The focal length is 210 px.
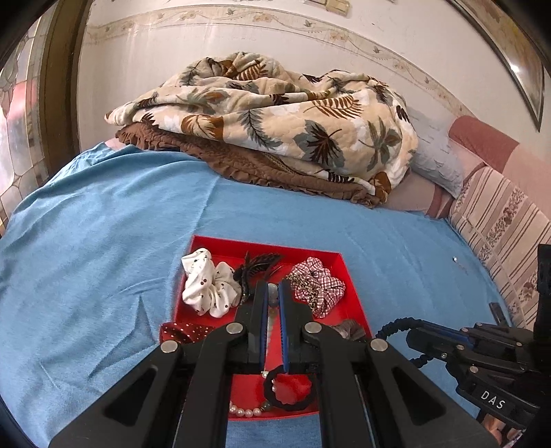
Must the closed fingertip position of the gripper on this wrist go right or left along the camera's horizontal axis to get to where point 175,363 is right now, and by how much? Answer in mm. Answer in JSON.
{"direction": "left", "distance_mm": 34}

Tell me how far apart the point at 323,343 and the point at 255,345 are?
26mm

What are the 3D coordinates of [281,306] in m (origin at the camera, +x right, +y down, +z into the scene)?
(0.003, 0.035, 0.094)

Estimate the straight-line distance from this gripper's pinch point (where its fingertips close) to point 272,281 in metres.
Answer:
0.18

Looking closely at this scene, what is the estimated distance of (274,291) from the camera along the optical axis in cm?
12.0

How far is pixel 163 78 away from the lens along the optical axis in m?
0.60

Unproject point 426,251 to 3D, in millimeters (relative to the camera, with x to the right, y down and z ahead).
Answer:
(432, 57, 486)

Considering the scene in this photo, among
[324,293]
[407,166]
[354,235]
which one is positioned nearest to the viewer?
[324,293]

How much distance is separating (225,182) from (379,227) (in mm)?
414

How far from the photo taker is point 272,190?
526 mm

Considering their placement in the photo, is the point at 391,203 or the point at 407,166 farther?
the point at 391,203

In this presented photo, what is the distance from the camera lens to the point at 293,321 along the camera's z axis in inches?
3.27

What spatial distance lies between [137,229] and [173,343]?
12.26 inches

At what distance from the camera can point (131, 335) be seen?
0.18 meters

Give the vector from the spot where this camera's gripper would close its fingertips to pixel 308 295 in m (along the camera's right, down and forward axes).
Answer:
(0.046, 0.050, 0.138)

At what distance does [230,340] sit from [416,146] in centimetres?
65.6

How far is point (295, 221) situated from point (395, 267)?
0.24 meters

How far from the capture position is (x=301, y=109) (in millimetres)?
478

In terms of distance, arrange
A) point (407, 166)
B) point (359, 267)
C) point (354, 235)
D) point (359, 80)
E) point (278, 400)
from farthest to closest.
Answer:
point (359, 80) → point (407, 166) → point (354, 235) → point (359, 267) → point (278, 400)

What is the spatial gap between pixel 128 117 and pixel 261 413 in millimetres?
792

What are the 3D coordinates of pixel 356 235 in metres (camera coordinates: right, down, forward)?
(0.188, 0.009, 0.459)

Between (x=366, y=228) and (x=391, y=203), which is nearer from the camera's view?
(x=366, y=228)

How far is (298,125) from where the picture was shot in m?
0.46

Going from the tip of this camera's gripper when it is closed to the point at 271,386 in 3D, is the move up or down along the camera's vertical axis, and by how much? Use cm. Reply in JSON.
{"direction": "down", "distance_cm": 12.4}

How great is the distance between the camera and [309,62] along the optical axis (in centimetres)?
60.7

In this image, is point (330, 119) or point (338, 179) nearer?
point (330, 119)

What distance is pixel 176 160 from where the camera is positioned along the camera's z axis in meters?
0.47
